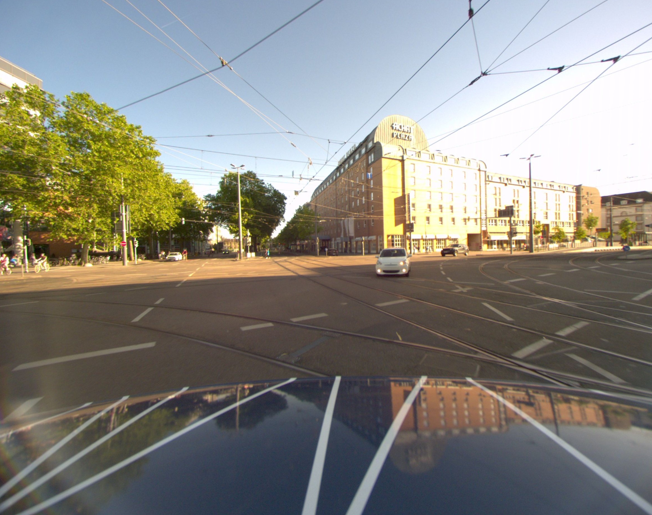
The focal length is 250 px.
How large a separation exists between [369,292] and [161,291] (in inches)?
344

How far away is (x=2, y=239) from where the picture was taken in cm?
5233

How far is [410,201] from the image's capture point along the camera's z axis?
52.2 metres

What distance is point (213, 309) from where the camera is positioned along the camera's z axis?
296 inches

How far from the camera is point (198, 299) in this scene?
9.11 meters

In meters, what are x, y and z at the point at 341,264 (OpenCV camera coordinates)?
(1.49, 0.64, 23.31)

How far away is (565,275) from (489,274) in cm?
344

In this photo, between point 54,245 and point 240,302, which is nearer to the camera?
point 240,302

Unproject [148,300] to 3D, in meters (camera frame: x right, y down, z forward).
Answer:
(-6.19, 1.49, 9.30)

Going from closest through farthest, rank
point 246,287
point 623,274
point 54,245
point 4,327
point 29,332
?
point 29,332, point 4,327, point 246,287, point 623,274, point 54,245

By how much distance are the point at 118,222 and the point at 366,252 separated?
143 ft

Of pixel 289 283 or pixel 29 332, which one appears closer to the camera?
pixel 29 332

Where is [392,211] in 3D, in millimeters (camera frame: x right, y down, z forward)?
(13635, -9297, 50590)

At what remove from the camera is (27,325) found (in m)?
6.55

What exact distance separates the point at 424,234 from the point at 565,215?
5982cm

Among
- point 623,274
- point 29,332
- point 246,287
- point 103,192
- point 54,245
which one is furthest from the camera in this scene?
point 54,245

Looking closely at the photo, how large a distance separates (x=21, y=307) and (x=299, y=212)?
56.7 meters

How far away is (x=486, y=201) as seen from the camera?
61164 mm

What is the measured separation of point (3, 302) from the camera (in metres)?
9.87

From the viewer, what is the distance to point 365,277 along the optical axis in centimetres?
1351

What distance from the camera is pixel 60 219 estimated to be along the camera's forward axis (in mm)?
31151

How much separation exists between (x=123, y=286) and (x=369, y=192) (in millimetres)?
49219

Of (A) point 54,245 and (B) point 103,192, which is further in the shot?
(A) point 54,245
